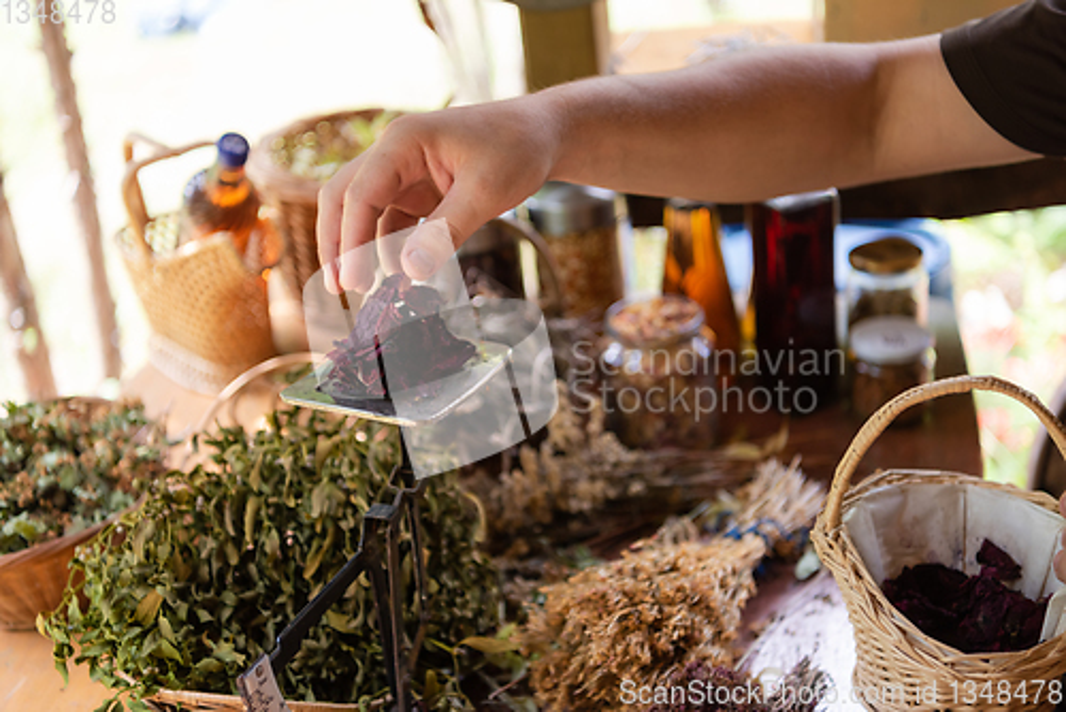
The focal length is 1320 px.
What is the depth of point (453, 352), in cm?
94.2
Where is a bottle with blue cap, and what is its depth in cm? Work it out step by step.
Pixel: (222, 197)
Edges: (214, 233), (235, 135)
Apparent size = sqrt((235 - 214)^2 + (233 - 135)^2) = 100 px
True size ≈ 10.7 cm
Distance from the camera = focal length * true size / apparent size = 1320 * 10.7 / 100 = 141.2 cm
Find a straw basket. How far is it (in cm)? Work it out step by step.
Pixel: (197, 288)
Edges: (126, 139), (235, 376)
Apparent size = sqrt((235 - 126)^2 + (376 - 139)^2) = 261 px
True size ≈ 29.0 cm
Distance from the camera = focal length * true size / apparent size = 1320 * 29.0 / 261 = 146.7 cm
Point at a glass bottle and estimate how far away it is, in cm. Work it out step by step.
Pixel: (796, 295)
Edges: (792, 197), (804, 401)
Apparent size = sqrt((804 - 792)^2 + (401 - 197)^2) = 204 px
True size ≈ 21.4 cm
Distance from the camera = focal length * true size / apparent size = 1320 * 21.4 / 204 = 138.5 cm
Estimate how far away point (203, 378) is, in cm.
150.7
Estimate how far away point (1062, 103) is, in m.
1.17
